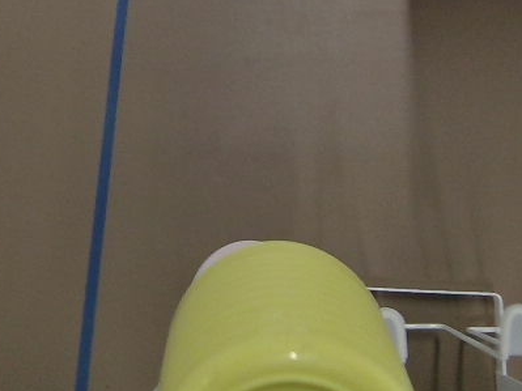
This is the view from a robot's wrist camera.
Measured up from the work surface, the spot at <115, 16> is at 0.0 centimetres.
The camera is 49.2 centimetres above the work surface.
